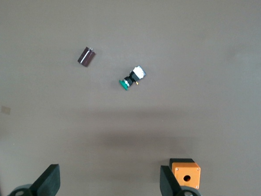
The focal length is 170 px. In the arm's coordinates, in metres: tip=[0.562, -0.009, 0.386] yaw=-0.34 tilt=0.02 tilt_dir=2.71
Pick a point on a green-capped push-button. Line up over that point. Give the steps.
Green-capped push-button: pixel (130, 79)
Where the gripper would land: (120, 111)
Offset right in the image ≈ 0.032 m
Offset up in the image ≈ 0.101 m
Image right, in the arm's axes = (cos(yaw), sin(yaw)) = (cos(-0.34), sin(-0.34)) = (0.943, -0.333)
Image up, in the arm's axes = (-sin(yaw), cos(yaw)) = (0.333, 0.943)
Move = offset right × image right + offset up × image up = 0.032 × (0.943, -0.333) + 0.101 × (0.333, 0.943) = (0.064, 0.085) m
New position = tip + move = (0.562, -0.009) + (0.064, 0.085) = (0.626, 0.076) m
Length of the move = √(0.064² + 0.085²) = 0.106 m
Already lined up (within 0.02 m)? 0.106 ≥ 0.02, so no
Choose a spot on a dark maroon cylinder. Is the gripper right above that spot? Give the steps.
Dark maroon cylinder: pixel (86, 56)
Where the gripper would land: (120, 111)
Offset right in the image ≈ -0.098 m
Offset up in the image ≈ 0.168 m
Image right, in the arm's axes = (cos(yaw), sin(yaw)) = (cos(-0.34), sin(-0.34)) = (0.943, -0.333)
Image up, in the arm's axes = (-sin(yaw), cos(yaw)) = (0.333, 0.943)
Move = offset right × image right + offset up × image up = -0.098 × (0.943, -0.333) + 0.168 × (0.333, 0.943) = (-0.036, 0.191) m
New position = tip + move = (0.562, -0.009) + (-0.036, 0.191) = (0.526, 0.182) m
Length of the move = √((-0.036)² + 0.191²) = 0.194 m
Lined up (within 0.02 m)? 0.194 ≥ 0.02, so no
